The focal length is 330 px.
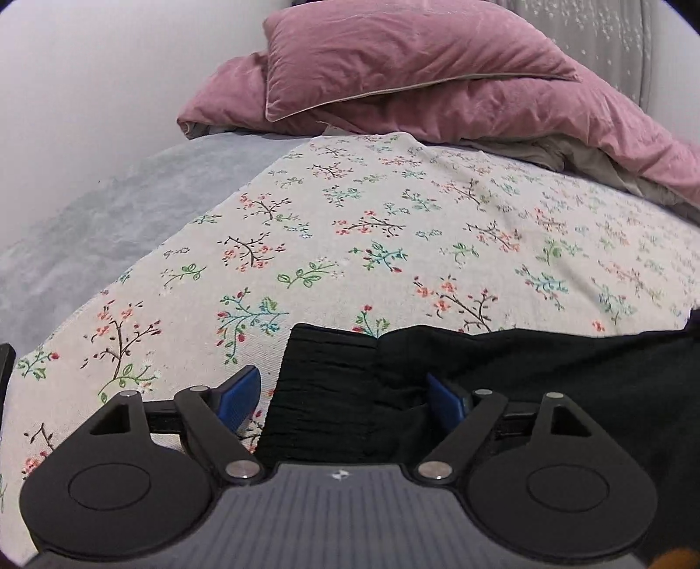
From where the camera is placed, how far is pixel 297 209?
26.7cm

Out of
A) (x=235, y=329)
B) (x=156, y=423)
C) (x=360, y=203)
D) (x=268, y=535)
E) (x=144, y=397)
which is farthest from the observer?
(x=360, y=203)

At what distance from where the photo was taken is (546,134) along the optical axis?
16.30 inches

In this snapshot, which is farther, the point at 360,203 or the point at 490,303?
the point at 360,203

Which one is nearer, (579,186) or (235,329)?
(235,329)

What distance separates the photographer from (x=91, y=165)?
64.6cm

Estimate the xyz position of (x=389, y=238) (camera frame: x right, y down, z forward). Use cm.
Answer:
(3.5, -4.8, 23.3)

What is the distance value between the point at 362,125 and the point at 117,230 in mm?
402

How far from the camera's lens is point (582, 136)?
38.3 centimetres

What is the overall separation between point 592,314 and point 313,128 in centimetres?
47.4

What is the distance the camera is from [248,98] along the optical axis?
1.508ft

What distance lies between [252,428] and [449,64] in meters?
0.554

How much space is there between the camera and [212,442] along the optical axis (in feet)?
0.230

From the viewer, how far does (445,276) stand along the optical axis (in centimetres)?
20.0

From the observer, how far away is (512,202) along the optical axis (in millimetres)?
294

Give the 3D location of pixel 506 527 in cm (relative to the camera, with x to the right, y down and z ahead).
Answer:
(2.8, 3.8, 4.1)

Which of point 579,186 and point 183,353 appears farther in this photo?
point 579,186

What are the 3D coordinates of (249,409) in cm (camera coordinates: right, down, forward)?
(-3.7, 4.2, 12.5)

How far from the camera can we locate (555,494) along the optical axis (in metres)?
0.046

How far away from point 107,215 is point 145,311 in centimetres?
18.1

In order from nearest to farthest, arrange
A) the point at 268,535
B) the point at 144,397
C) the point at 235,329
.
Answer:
the point at 268,535 < the point at 144,397 < the point at 235,329

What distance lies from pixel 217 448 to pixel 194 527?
26 mm

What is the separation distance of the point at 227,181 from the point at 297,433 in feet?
0.957
